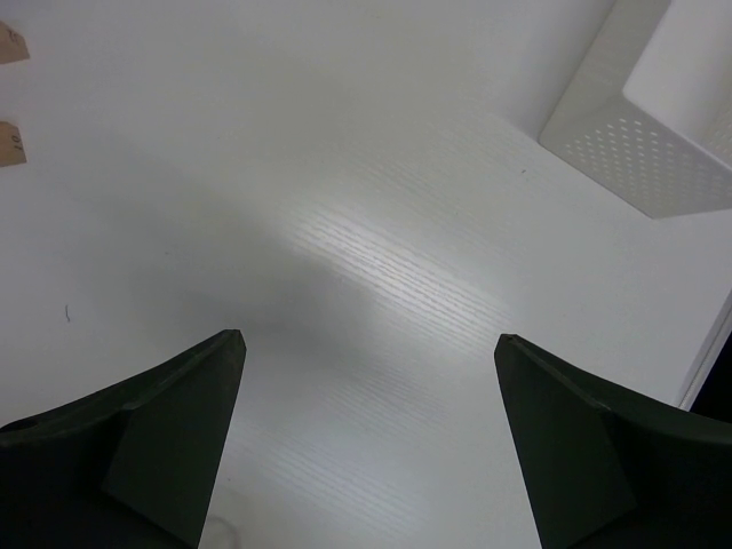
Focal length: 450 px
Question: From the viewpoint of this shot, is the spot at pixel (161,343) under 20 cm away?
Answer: No.

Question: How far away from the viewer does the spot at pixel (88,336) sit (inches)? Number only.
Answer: 12.3

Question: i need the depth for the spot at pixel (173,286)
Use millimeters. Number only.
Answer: 317

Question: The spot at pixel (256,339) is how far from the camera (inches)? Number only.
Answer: 12.8

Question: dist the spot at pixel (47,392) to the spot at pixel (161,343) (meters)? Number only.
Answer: 0.085

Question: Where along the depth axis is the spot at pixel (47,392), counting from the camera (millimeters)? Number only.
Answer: 311

